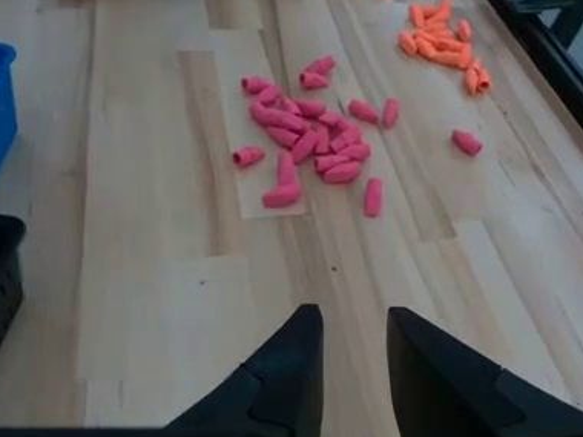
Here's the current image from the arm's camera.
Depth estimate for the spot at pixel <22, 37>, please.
~40.3 centimeters.
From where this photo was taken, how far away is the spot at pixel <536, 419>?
~5.8 centimeters.
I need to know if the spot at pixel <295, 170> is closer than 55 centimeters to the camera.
Yes.
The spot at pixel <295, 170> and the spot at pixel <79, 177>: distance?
~13.9 centimeters.
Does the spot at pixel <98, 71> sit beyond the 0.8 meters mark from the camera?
No.
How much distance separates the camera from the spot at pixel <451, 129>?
~39.2 centimeters.
